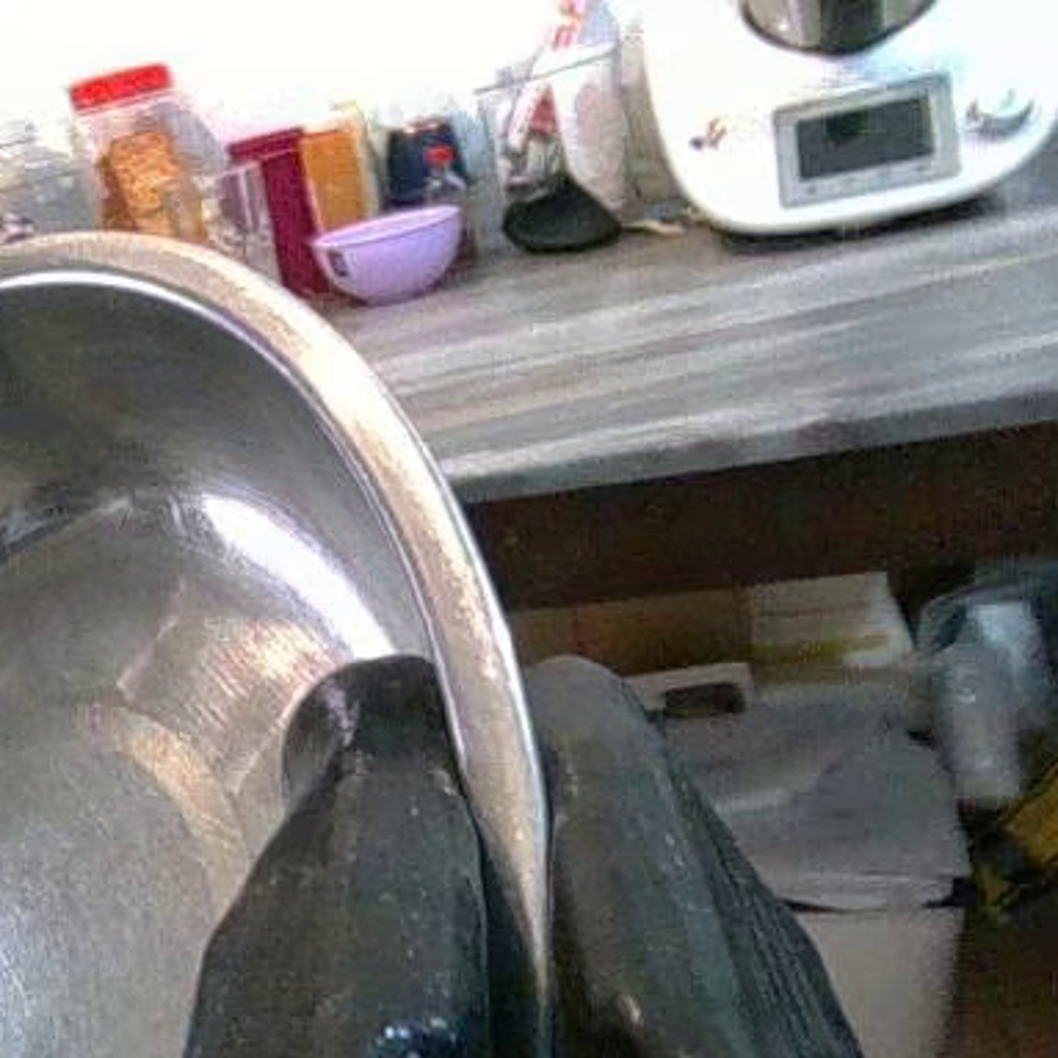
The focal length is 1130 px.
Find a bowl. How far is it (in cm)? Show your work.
Location: (382, 261)
Opposite edges: (327, 276), (459, 237)
Apparent size = √((459 − 327)² + (276 − 237)²) = 138 px
True size ≈ 11.8 cm
Distance from the camera = focal length × true size / apparent size = 1130 × 11.8 / 138 = 96.6 cm
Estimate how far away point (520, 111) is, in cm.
101.3
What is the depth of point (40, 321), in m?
0.123
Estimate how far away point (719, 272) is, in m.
0.807
